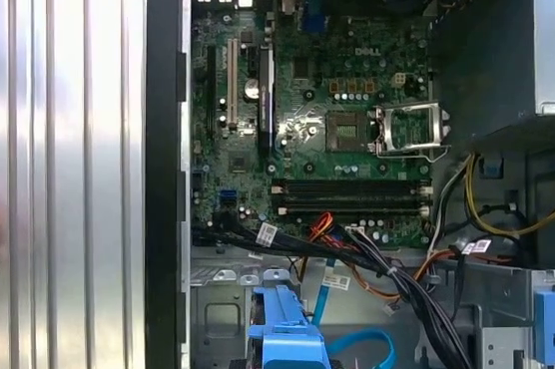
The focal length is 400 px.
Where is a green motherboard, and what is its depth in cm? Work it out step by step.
Pixel: (337, 71)
Edges: (306, 231), (314, 27)
Size in the image = sqrt((314 - 306)^2 + (231 - 27)^2) = 204 px
Physical size: about 21.1 cm
Distance = focal length * physical size / size in the image = 400 * 21.1 / 204 = 41.4 cm
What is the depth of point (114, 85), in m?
0.419
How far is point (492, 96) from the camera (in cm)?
31.4
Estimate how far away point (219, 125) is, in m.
0.399
